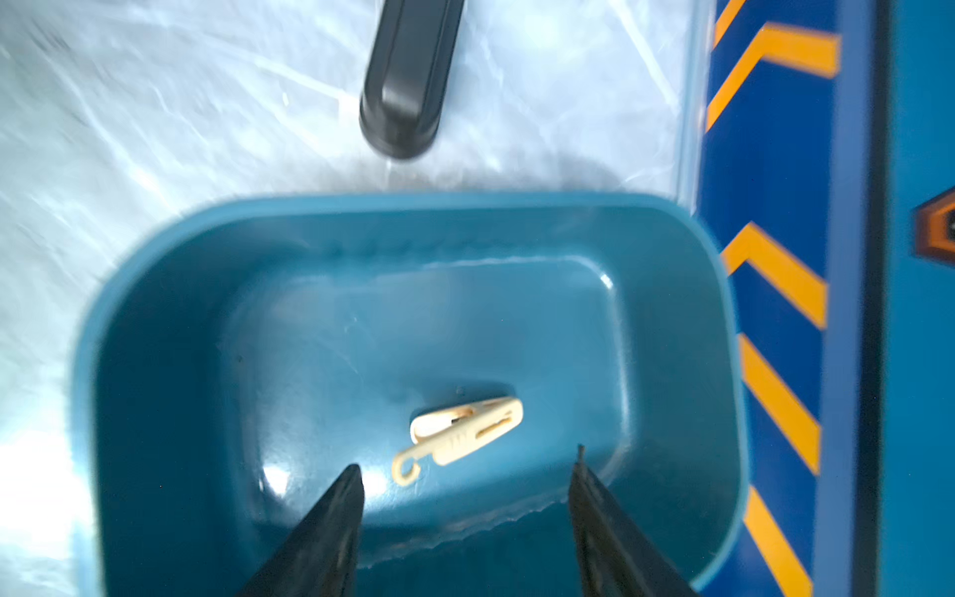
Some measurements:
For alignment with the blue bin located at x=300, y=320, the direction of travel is left.
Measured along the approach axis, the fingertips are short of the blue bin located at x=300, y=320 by 7.5 cm.
